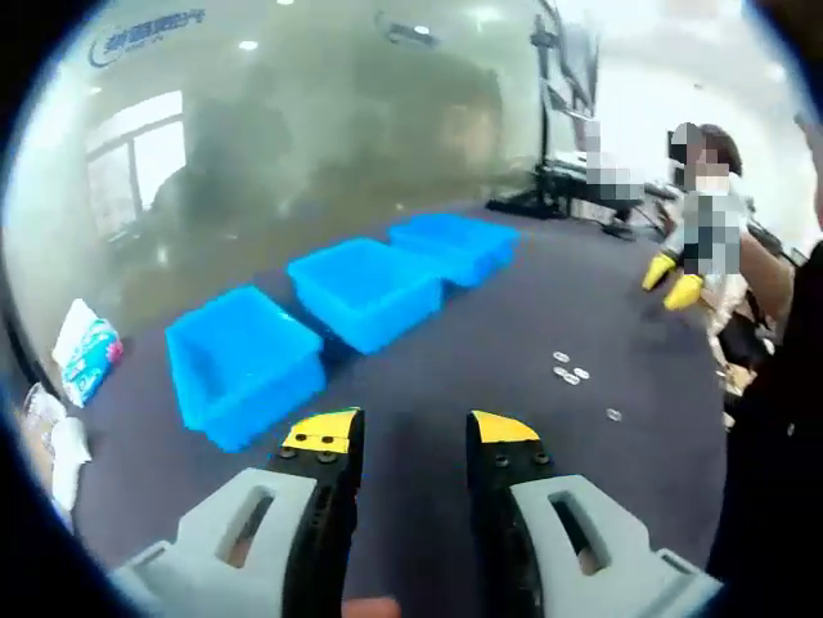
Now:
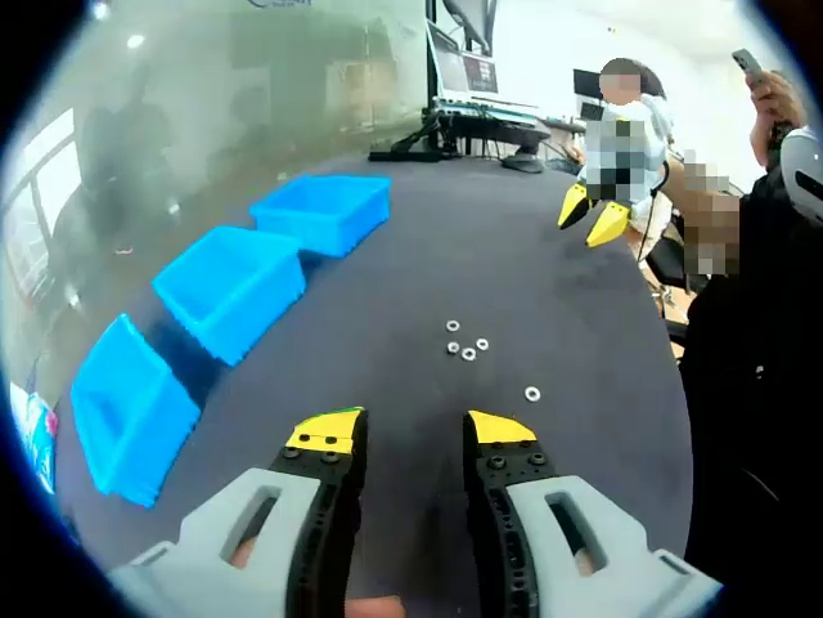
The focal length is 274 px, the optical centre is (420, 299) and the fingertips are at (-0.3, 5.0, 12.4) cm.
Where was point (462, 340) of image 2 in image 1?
[566, 367]
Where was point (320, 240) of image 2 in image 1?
[455, 270]
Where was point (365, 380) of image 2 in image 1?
[488, 387]
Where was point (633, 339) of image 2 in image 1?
[692, 397]
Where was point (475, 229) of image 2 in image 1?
[578, 285]
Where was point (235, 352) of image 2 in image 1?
[374, 344]
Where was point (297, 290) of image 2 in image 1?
[431, 308]
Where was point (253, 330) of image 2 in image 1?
[393, 331]
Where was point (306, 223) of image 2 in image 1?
[443, 253]
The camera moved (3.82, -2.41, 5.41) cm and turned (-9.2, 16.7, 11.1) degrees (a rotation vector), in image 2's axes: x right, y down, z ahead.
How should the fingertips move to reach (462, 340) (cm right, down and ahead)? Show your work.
In image 1: (566, 367)
Lens distortion: too large to triangulate
Depth ≈ 19.8 cm
Right of the camera = (x − centre x) × depth / focal length = (462 − 420) × 19.8 / 274 = 3.0 cm
Down from the camera = (y − centre y) × depth / focal length = (340 − 299) × 19.8 / 274 = 3.0 cm
Offset = (right, down, depth) − fingertips = (3.0, 3.0, 19.8) − (-0.3, 5.0, 12.4) = (3.3, -2.0, 7.4) cm
If I closed now, would that point be between the fingertips? no
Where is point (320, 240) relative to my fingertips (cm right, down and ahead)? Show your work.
In image 1: (455, 270)
Lens distortion: too large to triangulate
Depth ≈ 27.8 cm
Right of the camera ≈ -10.8 cm
Down from the camera ≈ -6.4 cm
Offset = (right, down, depth) − fingertips = (-10.8, -6.4, 27.8) − (-0.3, 5.0, 12.4) = (-10.5, -11.4, 15.4) cm
If I closed now, would that point be between the fingertips? no
